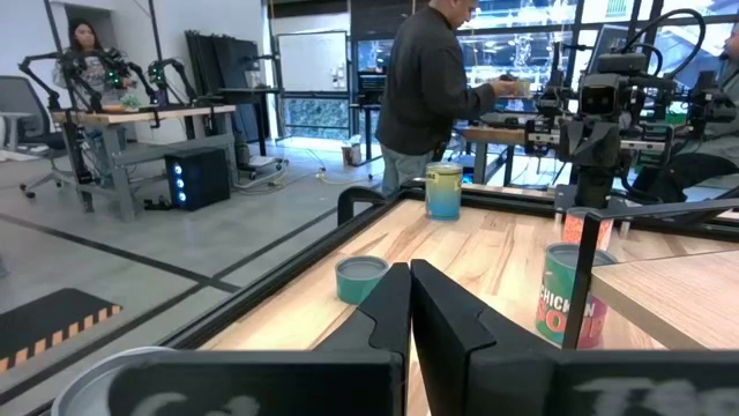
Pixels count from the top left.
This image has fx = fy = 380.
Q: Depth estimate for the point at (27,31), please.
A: 3.93 metres
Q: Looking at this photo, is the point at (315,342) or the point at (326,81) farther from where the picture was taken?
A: the point at (326,81)
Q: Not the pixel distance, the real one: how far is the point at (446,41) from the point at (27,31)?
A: 4.87 metres
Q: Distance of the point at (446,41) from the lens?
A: 1.35 metres
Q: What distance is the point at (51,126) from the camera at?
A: 3.63 metres
